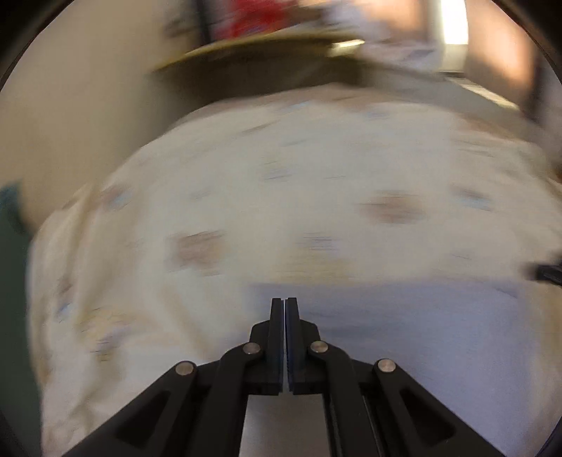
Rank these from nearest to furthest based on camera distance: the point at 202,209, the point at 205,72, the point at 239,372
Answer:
1. the point at 239,372
2. the point at 202,209
3. the point at 205,72

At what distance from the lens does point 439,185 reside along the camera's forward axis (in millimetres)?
255

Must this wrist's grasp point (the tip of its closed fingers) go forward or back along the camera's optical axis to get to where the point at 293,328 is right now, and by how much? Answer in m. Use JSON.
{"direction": "back", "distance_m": 0.041}

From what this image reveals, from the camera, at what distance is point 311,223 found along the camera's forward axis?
235 mm

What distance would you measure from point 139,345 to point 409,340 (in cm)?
22.4

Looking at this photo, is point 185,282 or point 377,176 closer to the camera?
point 185,282

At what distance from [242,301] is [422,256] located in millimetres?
185

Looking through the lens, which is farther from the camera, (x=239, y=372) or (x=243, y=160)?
(x=243, y=160)

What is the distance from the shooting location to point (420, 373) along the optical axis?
0.113 meters

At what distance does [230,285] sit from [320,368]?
0.138 metres

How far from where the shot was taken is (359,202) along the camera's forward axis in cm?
24.7

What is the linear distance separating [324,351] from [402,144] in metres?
0.378

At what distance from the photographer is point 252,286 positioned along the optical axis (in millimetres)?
192

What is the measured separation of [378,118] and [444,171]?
182mm

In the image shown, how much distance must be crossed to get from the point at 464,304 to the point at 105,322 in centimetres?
32.3

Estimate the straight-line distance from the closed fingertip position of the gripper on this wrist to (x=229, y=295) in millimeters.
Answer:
74

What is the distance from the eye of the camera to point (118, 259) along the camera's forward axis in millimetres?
181

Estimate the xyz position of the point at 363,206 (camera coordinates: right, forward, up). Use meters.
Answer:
(0.097, 0.243, 0.046)

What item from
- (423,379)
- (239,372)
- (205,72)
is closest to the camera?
(239,372)

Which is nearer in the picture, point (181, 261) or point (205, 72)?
point (181, 261)

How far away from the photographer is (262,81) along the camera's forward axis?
981 millimetres

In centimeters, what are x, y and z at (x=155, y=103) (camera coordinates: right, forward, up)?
(-42.0, 51.3, 46.7)

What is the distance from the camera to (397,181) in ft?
0.867

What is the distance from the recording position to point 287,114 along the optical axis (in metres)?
0.401

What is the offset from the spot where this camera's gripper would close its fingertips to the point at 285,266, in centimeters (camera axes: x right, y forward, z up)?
(0.3, 7.2, 1.5)

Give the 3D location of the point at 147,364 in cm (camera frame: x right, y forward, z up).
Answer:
(-11.7, 14.0, -10.4)

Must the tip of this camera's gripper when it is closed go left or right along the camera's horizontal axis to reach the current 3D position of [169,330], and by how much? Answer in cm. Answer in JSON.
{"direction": "left", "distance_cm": 9.9}
